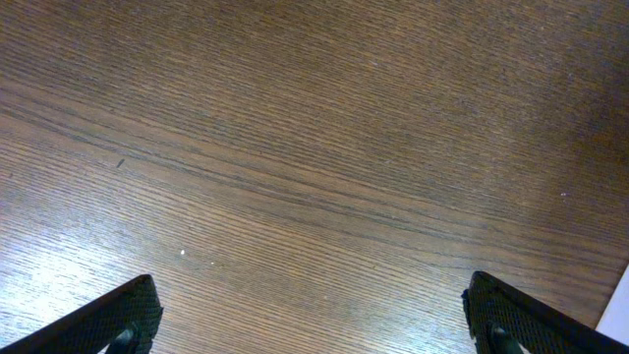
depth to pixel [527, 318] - 6.9cm
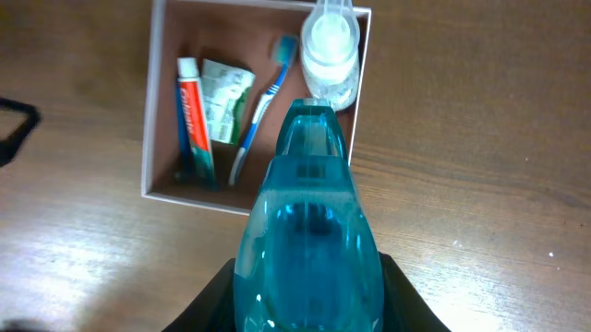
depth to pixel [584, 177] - 33.0cm
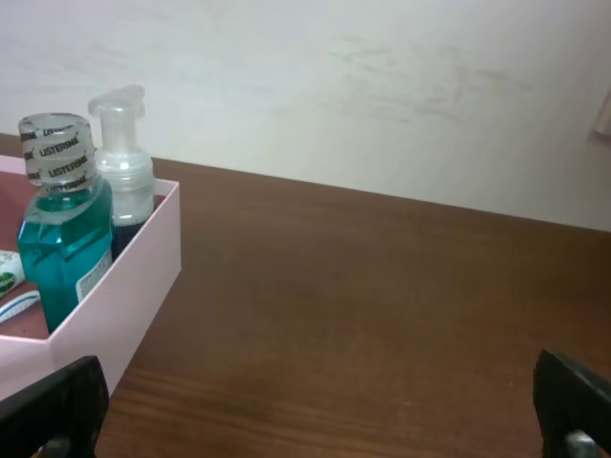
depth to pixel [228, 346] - 32.5cm
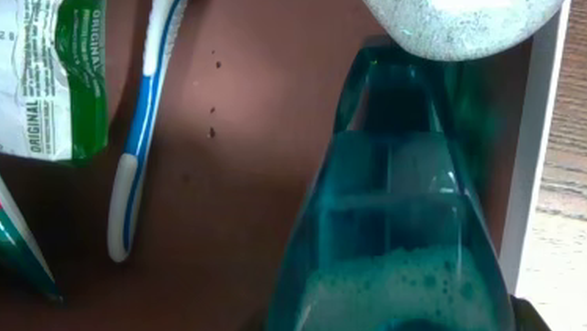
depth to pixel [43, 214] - 21.9cm
